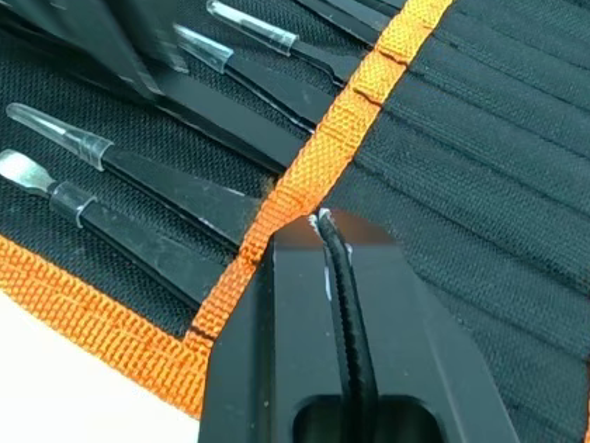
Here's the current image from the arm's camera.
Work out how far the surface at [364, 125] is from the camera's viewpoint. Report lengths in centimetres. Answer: That's 12.6 centimetres.
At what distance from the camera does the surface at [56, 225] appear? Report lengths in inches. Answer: The surface at [56, 225] sits about 4.1 inches away.
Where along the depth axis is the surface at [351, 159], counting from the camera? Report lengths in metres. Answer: Around 0.121 metres.
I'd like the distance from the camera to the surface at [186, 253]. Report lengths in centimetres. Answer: The depth is 10.3 centimetres.
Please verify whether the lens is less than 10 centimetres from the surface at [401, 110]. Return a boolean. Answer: False
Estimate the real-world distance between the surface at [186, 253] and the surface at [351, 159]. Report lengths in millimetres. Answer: About 42 millimetres, straight-line.
